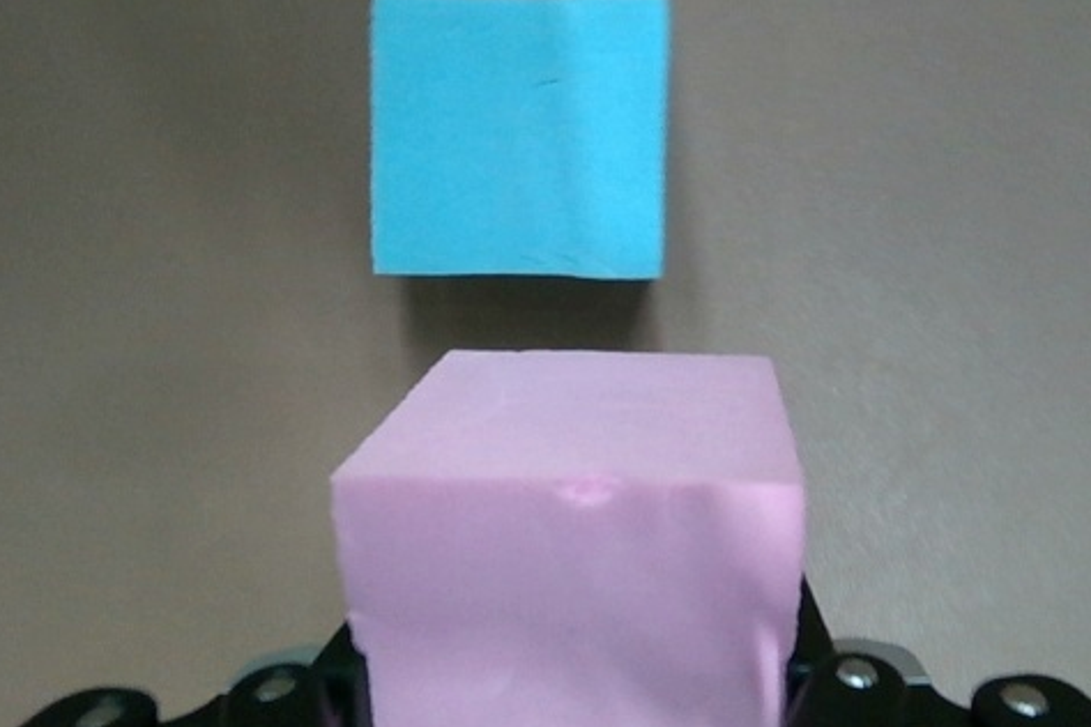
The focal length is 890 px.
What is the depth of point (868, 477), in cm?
24.8
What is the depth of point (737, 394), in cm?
15.6
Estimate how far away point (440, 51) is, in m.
0.17
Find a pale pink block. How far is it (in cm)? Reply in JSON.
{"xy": [569, 525], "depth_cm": 11.7}
